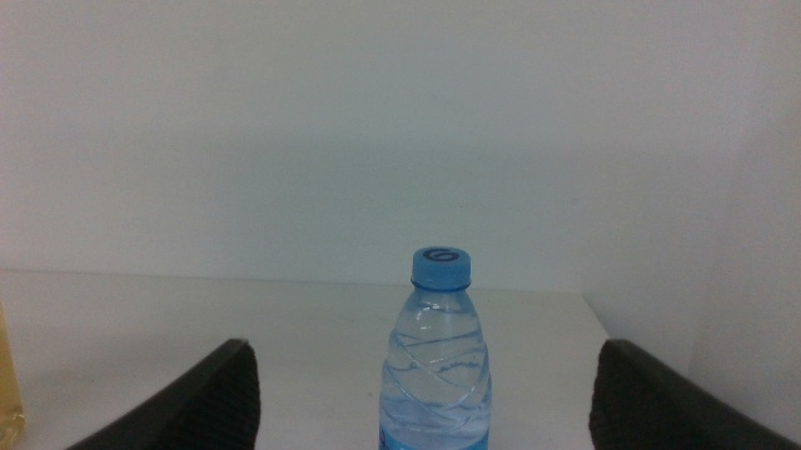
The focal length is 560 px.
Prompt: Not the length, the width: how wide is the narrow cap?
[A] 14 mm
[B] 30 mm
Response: B

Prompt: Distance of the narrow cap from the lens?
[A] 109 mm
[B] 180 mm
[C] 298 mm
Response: C

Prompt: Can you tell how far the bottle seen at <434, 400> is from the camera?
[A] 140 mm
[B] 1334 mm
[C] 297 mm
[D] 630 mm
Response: C

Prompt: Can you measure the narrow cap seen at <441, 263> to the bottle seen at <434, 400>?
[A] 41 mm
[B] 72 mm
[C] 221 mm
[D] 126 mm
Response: B

